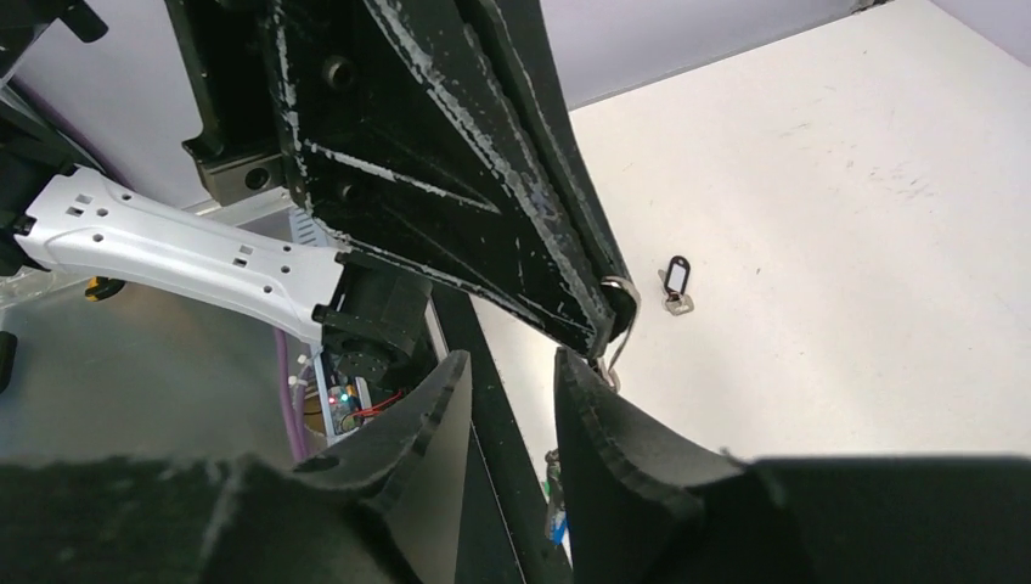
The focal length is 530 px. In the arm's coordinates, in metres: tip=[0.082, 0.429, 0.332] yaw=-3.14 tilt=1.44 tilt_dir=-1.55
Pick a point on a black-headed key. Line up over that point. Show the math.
Black-headed key: at (676, 275)
Spot straight below the gripper: (511, 359)
Error right in the image ~ 0.118 m
Error up in the image ~ 0.222 m
Image right, in the arm's axes = (cos(yaw), sin(yaw)) = (cos(-3.14), sin(-3.14)) = (-1.000, -0.002)
Image up, in the arm's axes = (-sin(yaw), cos(yaw)) = (0.002, -1.000)
Move = error right * image right + error up * image up = 0.118 * (-1.000, -0.002) + 0.222 * (0.002, -1.000) = (-0.118, -0.222) m
Target = tip + move = (0.082, 0.429) + (-0.118, -0.222) = (-0.036, 0.207) m
Length of the move = sqrt((-0.118)**2 + (-0.222)**2) = 0.251 m
Already lined up (within 0.02 m)? 0.251 >= 0.02, so no
